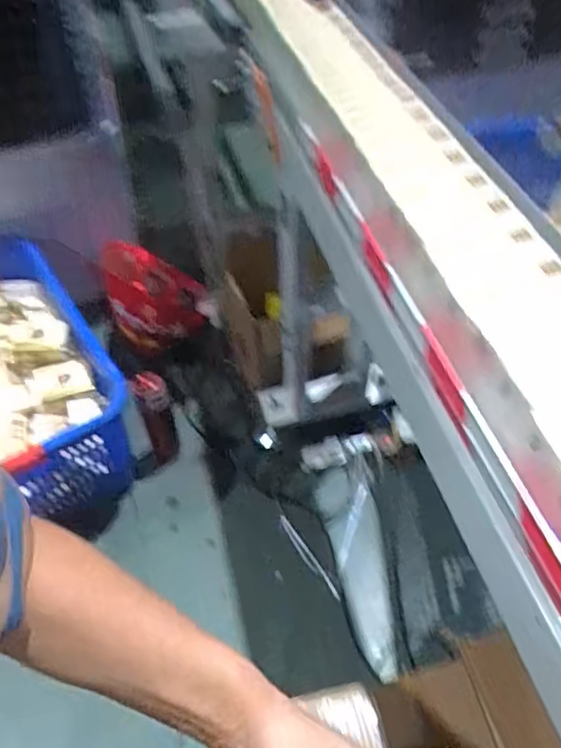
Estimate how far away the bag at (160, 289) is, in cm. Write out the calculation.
Edge pixels: (143, 247), (144, 350)
True size ≈ 28.1 cm
Size in the image = √((144 − 143)² + (350 − 247)²) = 103 px
Focal length ≈ 580 px
Distance from the camera = focal length × true size / size in the image = 580 × 28.1 / 103 = 158.2 cm
